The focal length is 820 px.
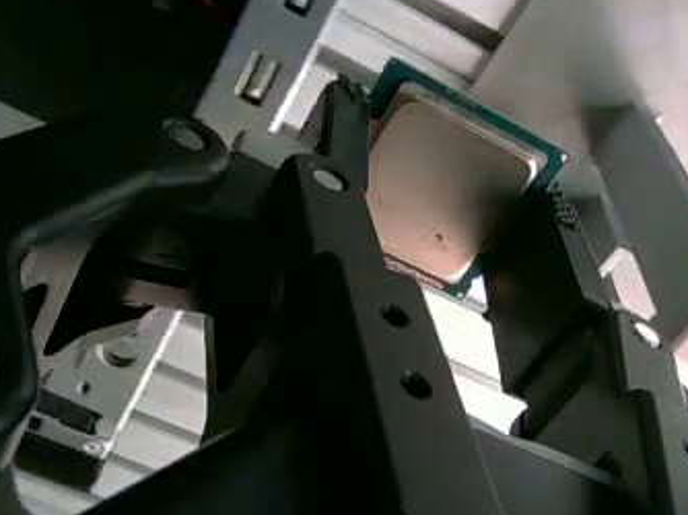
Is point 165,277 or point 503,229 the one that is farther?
point 503,229

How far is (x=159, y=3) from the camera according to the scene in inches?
7.04

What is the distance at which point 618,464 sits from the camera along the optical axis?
0.318ft

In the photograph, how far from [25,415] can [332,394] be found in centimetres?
2.8

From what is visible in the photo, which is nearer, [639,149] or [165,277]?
[165,277]

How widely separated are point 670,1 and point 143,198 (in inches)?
11.16

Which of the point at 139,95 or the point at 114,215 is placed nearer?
the point at 114,215

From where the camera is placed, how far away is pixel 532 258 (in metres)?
0.140

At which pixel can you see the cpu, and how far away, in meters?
[445,186], 0.146 meters

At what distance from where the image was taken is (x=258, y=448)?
0.247 ft

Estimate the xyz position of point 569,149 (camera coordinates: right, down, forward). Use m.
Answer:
(0.100, -0.048, 0.355)

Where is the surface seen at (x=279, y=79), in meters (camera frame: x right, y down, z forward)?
(-0.013, -0.037, 0.170)

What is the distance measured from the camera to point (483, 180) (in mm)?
145

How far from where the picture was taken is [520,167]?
0.469 ft

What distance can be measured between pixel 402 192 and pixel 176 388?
337 millimetres

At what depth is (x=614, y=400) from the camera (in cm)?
10.6

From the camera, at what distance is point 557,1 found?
0.321 metres
